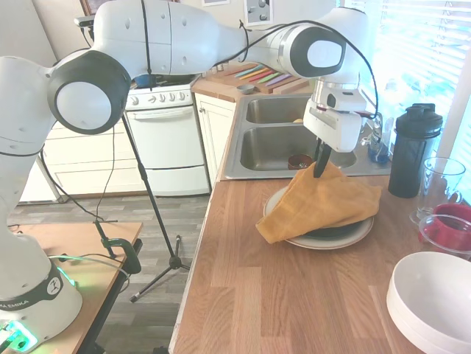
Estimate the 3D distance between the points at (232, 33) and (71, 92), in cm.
32.5
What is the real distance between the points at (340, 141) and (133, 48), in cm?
39.7
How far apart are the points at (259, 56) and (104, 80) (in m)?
0.337
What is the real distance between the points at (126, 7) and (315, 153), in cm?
47.9
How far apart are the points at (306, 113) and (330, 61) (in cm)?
20.2
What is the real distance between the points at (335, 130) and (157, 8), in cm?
38.2
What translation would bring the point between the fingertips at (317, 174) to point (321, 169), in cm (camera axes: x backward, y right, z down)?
1.6, 0.4, -1.0
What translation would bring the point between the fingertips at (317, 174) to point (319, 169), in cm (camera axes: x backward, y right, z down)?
1.7, -0.1, -1.0
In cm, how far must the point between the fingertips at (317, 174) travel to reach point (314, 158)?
4.0
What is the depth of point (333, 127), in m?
0.581
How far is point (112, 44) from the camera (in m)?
0.414
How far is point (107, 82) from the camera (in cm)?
39.4
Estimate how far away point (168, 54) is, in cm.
43.6
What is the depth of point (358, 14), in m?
0.515
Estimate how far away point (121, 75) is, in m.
0.417
